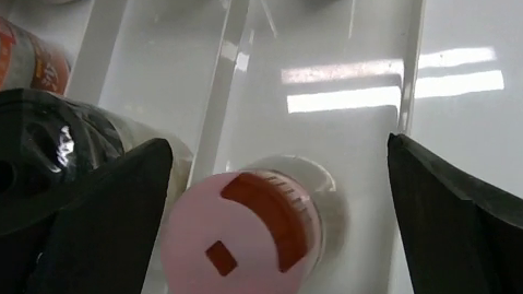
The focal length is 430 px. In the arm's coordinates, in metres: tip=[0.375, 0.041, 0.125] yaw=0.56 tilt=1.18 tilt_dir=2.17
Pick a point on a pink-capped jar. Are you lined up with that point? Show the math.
Pink-capped jar: pixel (249, 233)
Spot straight below the gripper: (301, 175)
Error right in the image: about -0.005 m
Error up in the image: about -0.029 m
Image right, in the arm's axes = (cos(yaw), sin(yaw)) = (cos(0.56), sin(0.56)) = (0.847, 0.531)
Image up, in the arm's axes = (-sin(yaw), cos(yaw)) = (-0.531, 0.847)
Move = error right * image right + error up * image up = -0.005 * (0.847, 0.531) + (-0.029) * (-0.531, 0.847) = (0.011, -0.027) m
Goal = tip + move = (0.375, 0.041) + (0.011, -0.027) = (0.386, 0.014) m
Length of the move = sqrt(0.011^2 + (-0.027)^2) = 0.029 m
Lined up (within 0.02 m)? 0.029 >= 0.02, so no
